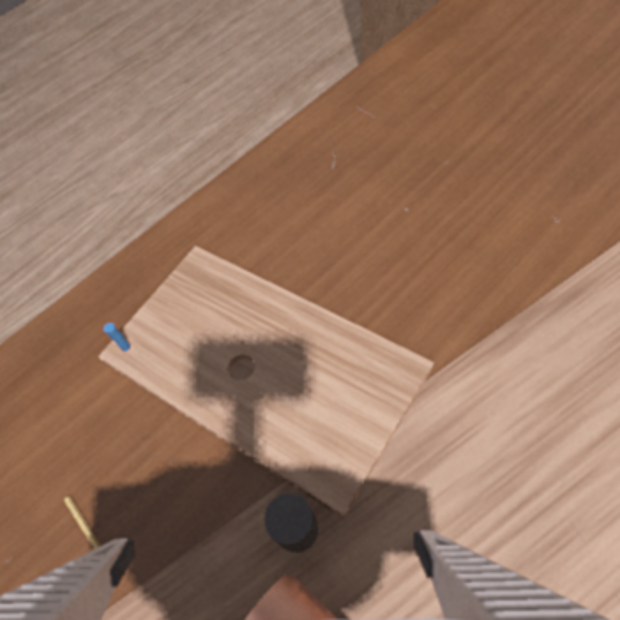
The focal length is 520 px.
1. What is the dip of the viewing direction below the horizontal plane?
57 deg
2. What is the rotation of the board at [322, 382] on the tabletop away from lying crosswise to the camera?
33 deg
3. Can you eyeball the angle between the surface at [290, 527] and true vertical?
90 deg
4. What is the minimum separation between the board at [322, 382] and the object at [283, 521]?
0.6 cm
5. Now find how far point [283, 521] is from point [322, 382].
7.8 cm
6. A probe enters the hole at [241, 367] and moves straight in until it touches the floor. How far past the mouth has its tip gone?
0.5 cm
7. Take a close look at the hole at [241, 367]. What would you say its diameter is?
1.5 cm
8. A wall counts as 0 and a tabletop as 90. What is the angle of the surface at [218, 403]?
90 deg
